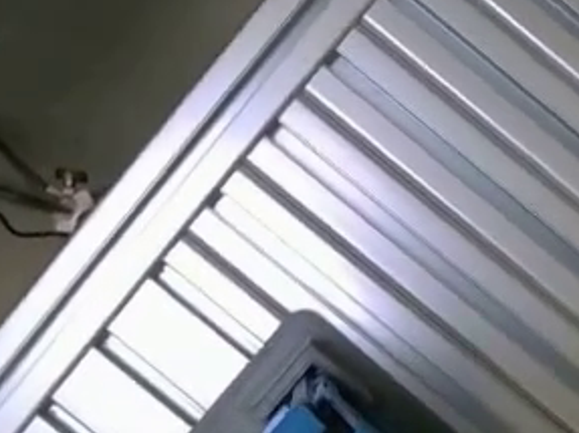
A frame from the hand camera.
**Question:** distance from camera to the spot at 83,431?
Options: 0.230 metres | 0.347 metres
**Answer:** 0.347 metres

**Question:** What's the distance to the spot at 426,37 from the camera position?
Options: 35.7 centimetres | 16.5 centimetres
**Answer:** 35.7 centimetres

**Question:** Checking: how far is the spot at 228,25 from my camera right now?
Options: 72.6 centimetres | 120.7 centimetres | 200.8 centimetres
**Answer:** 120.7 centimetres

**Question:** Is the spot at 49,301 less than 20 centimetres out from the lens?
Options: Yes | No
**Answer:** No

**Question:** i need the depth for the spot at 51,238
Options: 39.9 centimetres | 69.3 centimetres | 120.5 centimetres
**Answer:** 120.5 centimetres

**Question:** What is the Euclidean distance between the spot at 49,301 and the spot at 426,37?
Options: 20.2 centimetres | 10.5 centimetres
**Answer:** 20.2 centimetres

